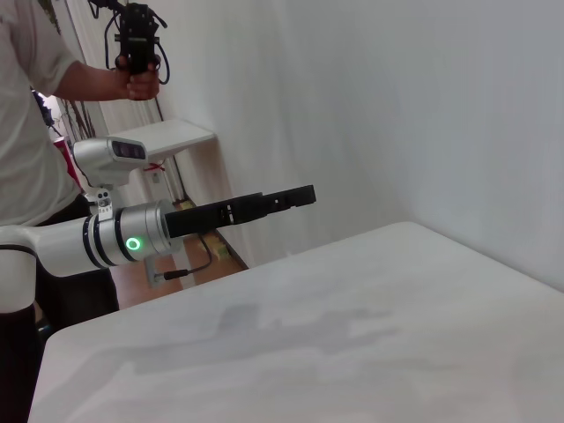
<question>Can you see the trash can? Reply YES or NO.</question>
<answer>NO</answer>
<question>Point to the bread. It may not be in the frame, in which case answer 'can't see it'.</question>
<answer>can't see it</answer>
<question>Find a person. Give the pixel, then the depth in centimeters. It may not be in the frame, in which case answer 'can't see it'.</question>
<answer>(19, 115), 106.0 centimetres</answer>
